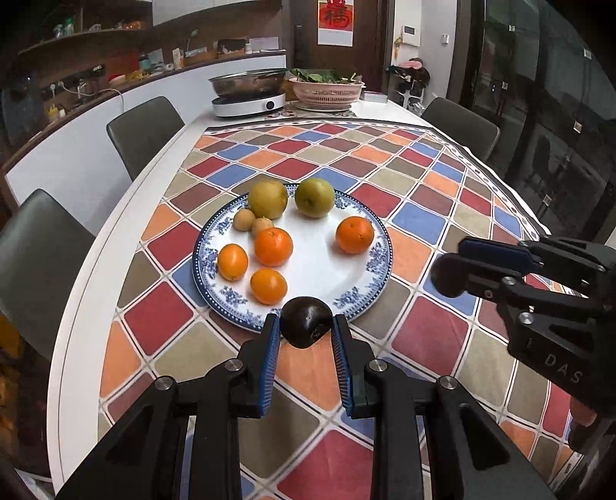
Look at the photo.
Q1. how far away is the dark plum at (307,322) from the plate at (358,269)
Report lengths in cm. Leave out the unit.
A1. 13.5

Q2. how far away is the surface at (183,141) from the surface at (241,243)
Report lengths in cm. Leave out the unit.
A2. 49.2

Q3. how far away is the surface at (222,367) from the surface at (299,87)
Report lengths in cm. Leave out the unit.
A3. 77.1

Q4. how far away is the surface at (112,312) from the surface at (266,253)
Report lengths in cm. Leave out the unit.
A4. 20.1

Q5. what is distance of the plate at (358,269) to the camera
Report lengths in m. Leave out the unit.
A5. 0.239

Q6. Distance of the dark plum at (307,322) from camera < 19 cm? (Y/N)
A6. Y

